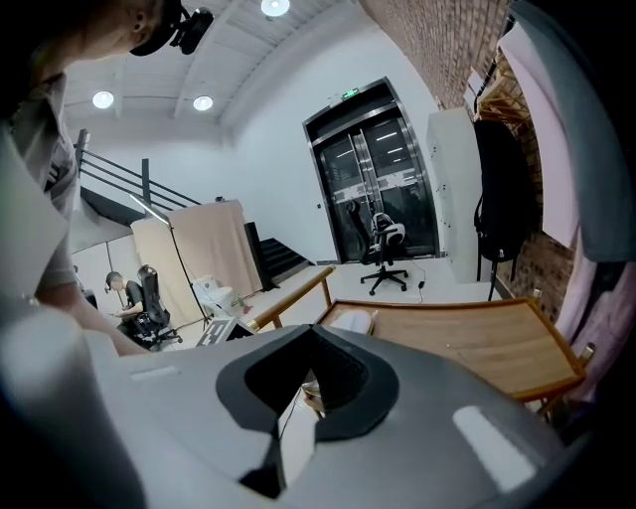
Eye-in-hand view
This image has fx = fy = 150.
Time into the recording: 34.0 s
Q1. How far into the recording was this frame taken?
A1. This frame was taken 34.0 s into the recording.

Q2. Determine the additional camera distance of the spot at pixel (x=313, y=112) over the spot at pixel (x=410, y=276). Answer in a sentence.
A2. The spot at pixel (x=313, y=112) sits 0.65 metres further back.

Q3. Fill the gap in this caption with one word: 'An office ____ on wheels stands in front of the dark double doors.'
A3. chair

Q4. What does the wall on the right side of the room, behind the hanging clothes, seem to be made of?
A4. It seems to be made of brick.

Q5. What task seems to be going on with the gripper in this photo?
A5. Unclear, perhaps setting up or recording

